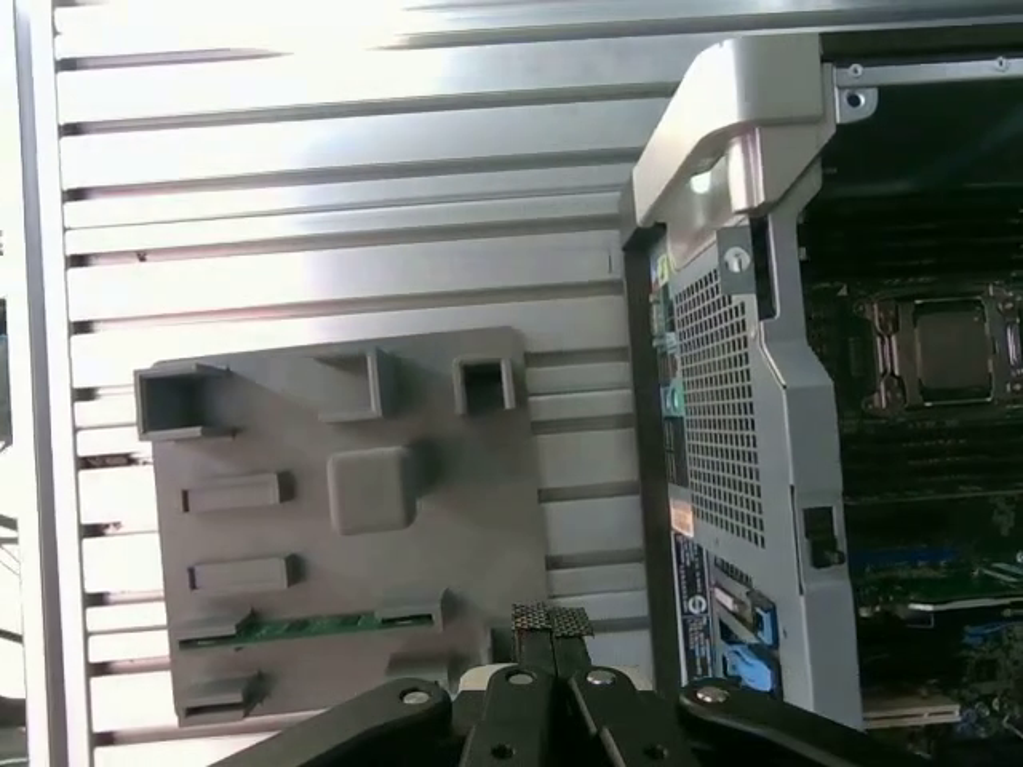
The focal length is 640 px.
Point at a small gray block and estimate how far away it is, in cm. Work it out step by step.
Position in the image: (371, 483)
Opposite edges: (329, 495), (415, 486)
Span in pixels = √((415 - 329)² + (495 - 486)²) = 86 px
Actual span ≈ 3.0 cm
Distance = focal length × actual span / span in pixels = 640 × 3.0 / 86 = 22.3 cm
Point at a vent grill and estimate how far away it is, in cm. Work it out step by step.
Position in the image: (708, 318)
Opposite edges: (707, 274), (728, 530)
Span in pixels = √((728 - 707)² + (530 - 274)²) = 257 px
Actual span ≈ 10.9 cm
Distance = focal length × actual span / span in pixels = 640 × 10.9 / 257 = 27.1 cm
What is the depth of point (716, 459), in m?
0.274
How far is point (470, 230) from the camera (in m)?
0.375
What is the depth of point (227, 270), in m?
0.371
